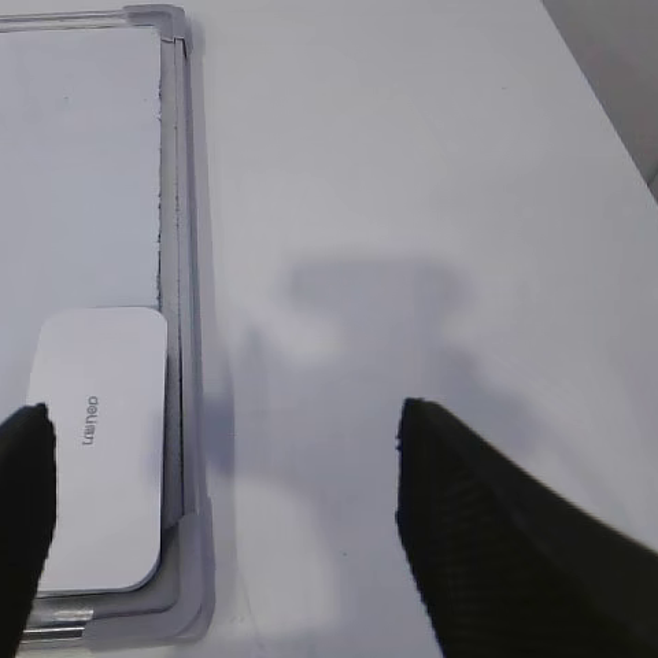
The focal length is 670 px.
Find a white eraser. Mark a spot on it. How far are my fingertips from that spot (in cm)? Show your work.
Where the fingertips would meet: pixel (224, 444), depth ≈ 12.1 cm
White eraser: pixel (98, 376), depth ≈ 30.0 cm
Forward = object depth - fingertip depth = 30.0 - 12.1 = 17.9 cm
Right of the fingertips ≈ -5.8 cm
Down from the fingertips ≈ 0.7 cm
Distance = √(forward² + right² + down²) = √(17.9² + (-5.8)² + 0.7²) = 18.8 cm
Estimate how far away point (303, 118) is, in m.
0.468
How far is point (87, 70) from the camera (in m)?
0.492
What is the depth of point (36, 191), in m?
0.418
